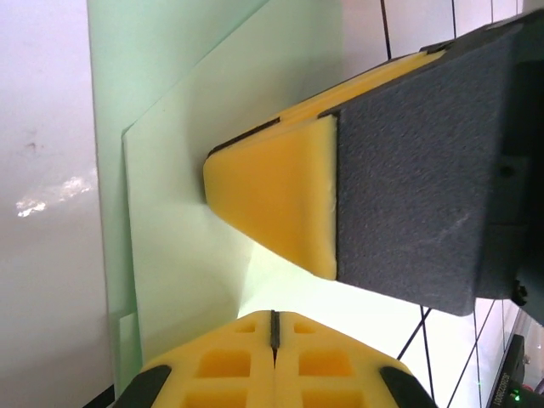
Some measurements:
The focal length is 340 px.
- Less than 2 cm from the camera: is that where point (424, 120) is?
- No
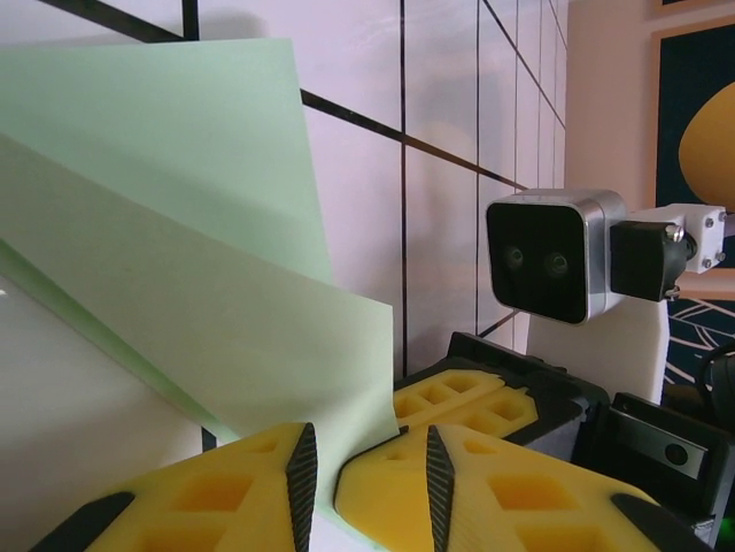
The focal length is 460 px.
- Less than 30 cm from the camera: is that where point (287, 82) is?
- Yes
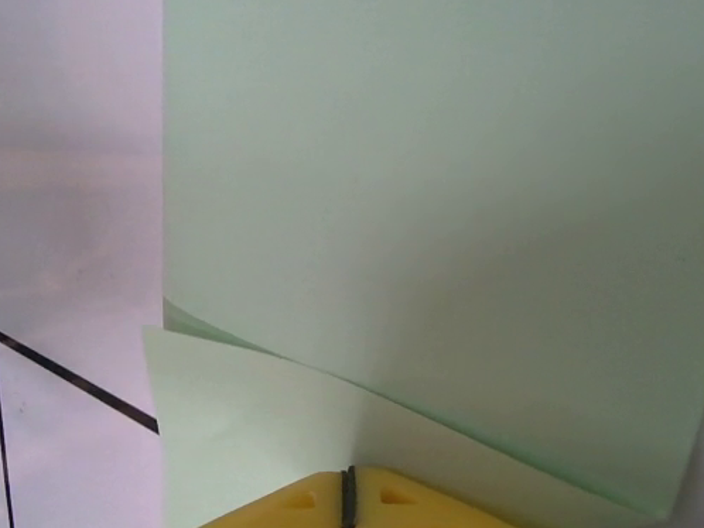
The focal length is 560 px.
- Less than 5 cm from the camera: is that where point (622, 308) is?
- No
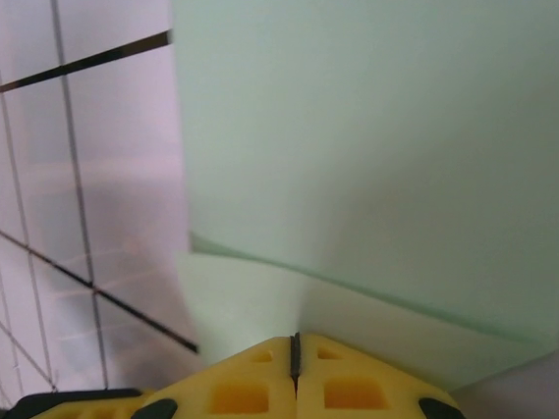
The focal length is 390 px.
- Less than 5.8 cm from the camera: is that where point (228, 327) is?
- No
